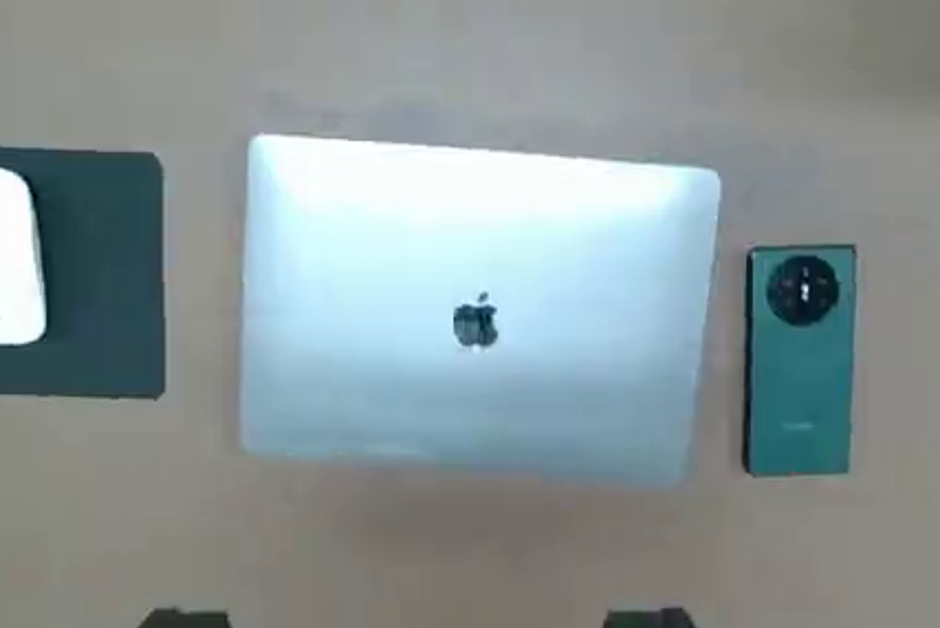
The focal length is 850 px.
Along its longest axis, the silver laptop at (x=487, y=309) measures 0.302 m.
